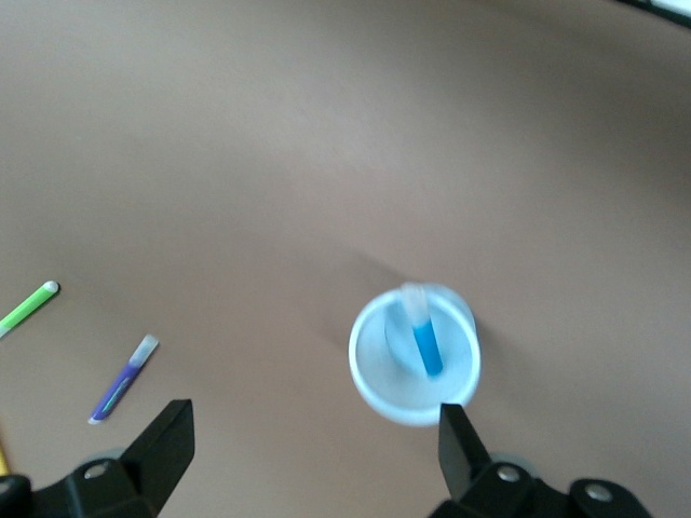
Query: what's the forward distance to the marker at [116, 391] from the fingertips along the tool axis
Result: The along-axis distance from the fingertips to the marker at [116, 391] works out to 297 millimetres.
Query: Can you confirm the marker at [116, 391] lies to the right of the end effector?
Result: no
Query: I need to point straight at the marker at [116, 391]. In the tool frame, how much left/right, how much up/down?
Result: To line the gripper up with the marker at [116, 391] in its own frame, it should move 250 millimetres left and 123 millimetres down.
